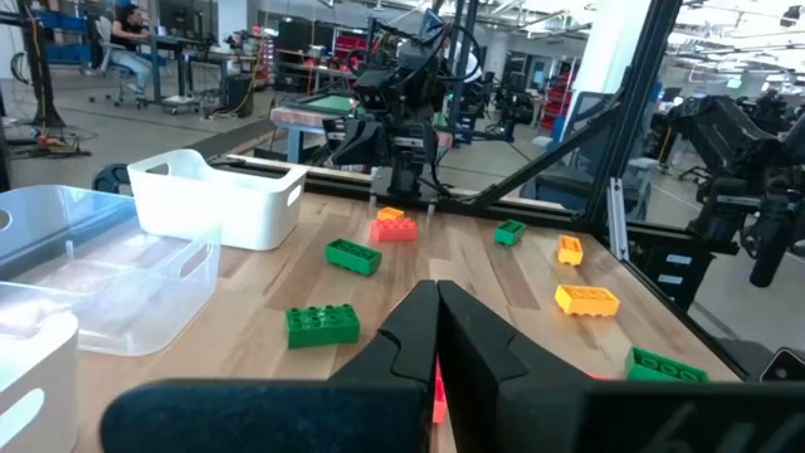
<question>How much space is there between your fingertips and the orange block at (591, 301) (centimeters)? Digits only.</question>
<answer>42.1</answer>
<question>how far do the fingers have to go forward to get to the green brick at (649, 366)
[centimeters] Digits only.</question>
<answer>20.6</answer>
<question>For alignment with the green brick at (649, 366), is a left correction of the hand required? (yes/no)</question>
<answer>No</answer>
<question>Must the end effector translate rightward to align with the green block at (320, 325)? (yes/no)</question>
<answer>No</answer>
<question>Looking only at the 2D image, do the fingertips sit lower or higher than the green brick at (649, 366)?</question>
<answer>Higher</answer>
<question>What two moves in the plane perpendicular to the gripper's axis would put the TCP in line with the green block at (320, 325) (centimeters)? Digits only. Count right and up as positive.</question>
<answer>-8.6, -14.6</answer>
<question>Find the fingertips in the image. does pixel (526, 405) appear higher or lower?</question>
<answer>Lower</answer>
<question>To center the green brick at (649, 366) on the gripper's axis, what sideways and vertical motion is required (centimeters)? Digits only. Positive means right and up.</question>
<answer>21.0, -18.5</answer>
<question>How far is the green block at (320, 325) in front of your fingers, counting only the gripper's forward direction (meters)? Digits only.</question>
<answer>0.213</answer>
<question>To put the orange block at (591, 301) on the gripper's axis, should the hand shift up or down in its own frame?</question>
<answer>down</answer>
